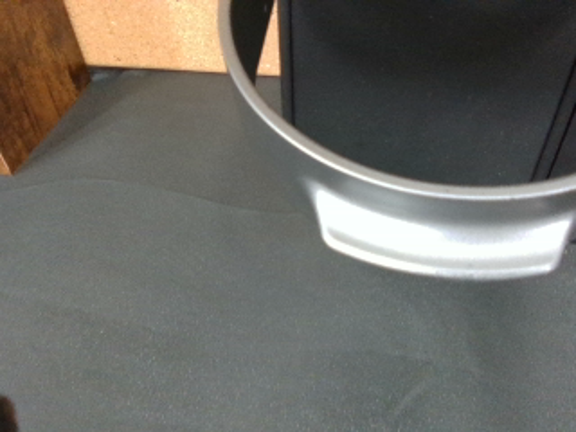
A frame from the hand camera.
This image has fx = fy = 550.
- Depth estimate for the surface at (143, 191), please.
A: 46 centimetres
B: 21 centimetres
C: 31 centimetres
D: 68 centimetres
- A
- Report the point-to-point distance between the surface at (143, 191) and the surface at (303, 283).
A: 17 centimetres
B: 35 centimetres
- A
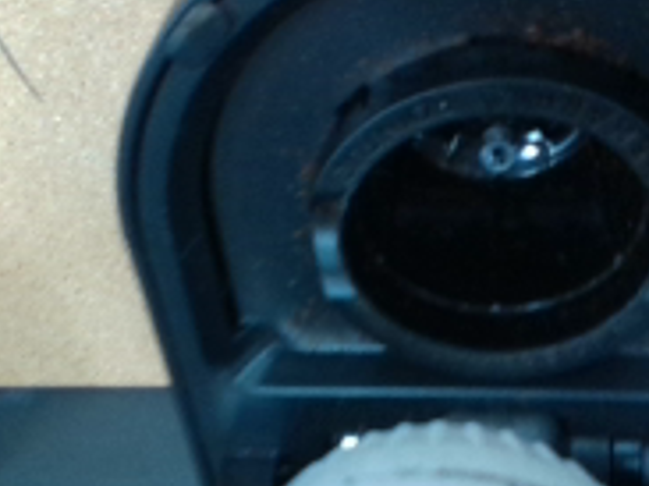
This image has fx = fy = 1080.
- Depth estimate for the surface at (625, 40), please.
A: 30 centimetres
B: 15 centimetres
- B
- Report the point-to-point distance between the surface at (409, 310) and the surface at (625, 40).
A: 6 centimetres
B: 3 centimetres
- A
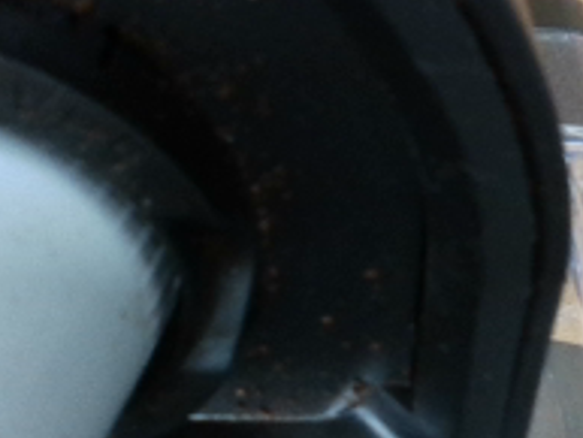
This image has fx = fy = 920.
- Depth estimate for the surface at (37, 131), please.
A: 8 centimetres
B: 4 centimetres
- A
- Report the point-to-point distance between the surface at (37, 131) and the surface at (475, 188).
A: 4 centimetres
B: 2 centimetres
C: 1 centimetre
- A
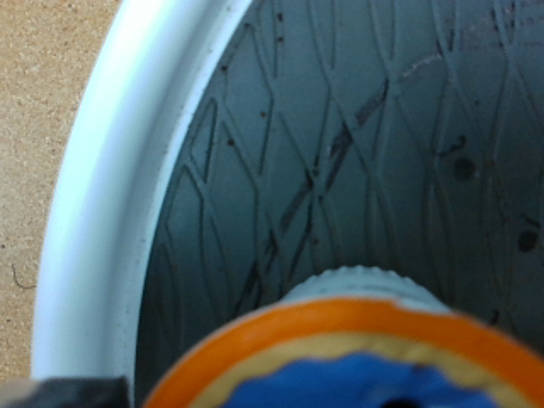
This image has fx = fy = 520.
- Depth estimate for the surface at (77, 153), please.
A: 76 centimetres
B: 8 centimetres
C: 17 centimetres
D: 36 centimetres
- B
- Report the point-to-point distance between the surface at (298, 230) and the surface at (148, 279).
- 3 centimetres.
